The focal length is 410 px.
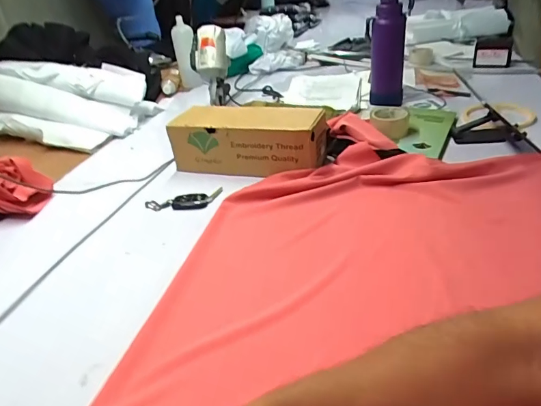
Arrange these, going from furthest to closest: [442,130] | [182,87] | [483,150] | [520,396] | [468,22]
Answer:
1. [468,22]
2. [182,87]
3. [442,130]
4. [483,150]
5. [520,396]

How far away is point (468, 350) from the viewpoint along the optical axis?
29.1 cm

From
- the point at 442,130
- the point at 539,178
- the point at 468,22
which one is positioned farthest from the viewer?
the point at 468,22

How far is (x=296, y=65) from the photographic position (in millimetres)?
1664

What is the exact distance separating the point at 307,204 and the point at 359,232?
0.11 m

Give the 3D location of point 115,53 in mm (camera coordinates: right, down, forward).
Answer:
(-550, -529, 1441)

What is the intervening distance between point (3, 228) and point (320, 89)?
974 mm

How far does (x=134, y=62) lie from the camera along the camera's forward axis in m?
1.46

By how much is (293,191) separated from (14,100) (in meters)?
0.95

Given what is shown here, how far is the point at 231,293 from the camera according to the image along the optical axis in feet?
1.91

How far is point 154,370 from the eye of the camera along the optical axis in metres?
0.49

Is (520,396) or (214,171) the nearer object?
(520,396)

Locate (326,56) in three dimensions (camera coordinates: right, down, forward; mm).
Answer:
(241, -627, 1741)

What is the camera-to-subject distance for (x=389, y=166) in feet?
2.68

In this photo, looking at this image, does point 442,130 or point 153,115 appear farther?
point 153,115

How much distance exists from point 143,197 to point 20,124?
557 mm

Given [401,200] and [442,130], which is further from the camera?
[442,130]

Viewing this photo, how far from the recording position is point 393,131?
3.174 feet

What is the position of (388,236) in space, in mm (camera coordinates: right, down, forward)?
(207, 58, 715)

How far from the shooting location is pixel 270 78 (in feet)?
5.20

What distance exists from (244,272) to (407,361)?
0.34m

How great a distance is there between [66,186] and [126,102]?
1.305ft

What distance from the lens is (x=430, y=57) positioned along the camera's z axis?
1.51m
